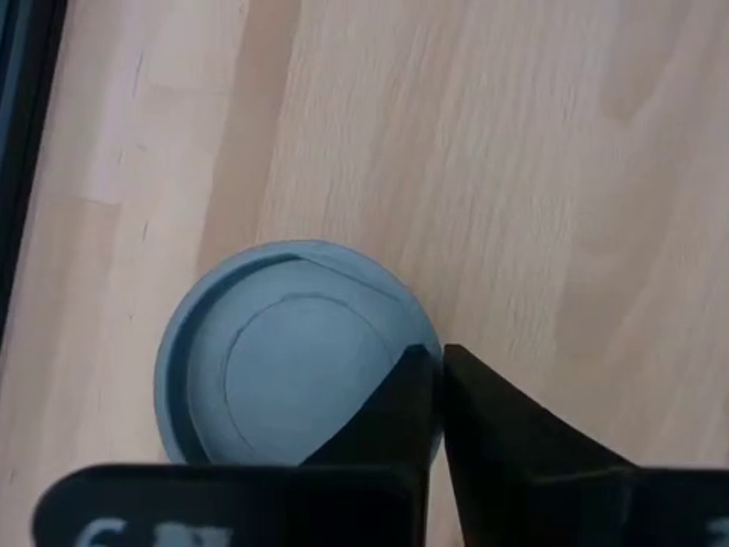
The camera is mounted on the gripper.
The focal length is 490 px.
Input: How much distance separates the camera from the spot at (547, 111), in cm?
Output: ~19.0cm
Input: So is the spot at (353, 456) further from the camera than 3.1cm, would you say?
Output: yes
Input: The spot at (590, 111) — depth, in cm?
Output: ~18.7cm
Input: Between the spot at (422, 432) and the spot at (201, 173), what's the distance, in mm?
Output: ~223mm
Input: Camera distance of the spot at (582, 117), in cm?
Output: ~18.7cm
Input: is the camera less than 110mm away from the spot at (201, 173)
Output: no
